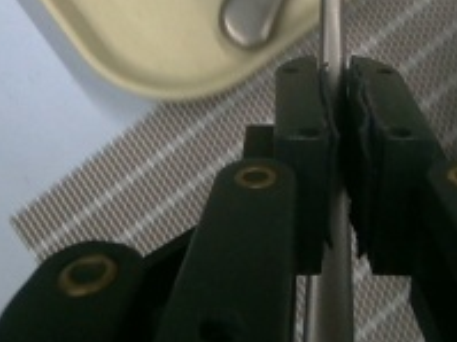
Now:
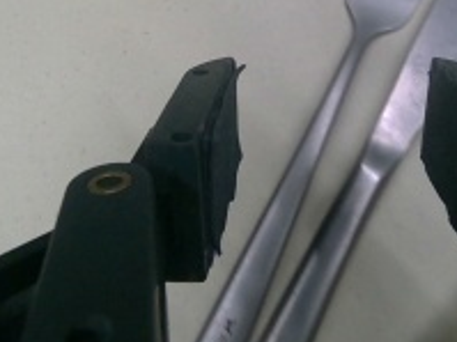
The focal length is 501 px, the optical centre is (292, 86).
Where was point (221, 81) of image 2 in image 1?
on the gripper
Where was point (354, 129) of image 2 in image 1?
out of view
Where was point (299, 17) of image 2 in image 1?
out of view
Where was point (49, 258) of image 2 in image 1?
on the gripper
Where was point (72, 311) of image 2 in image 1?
on the gripper
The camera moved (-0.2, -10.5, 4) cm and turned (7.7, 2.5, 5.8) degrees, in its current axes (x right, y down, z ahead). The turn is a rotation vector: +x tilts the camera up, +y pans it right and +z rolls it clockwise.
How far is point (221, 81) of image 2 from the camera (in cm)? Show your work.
Same point in image 1: it moves with the camera, so can't triangulate
Depth ≈ 9.1 cm
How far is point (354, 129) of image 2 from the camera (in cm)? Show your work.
Same point in image 1: out of view, so can't triangulate
Depth ≈ 15.1 cm
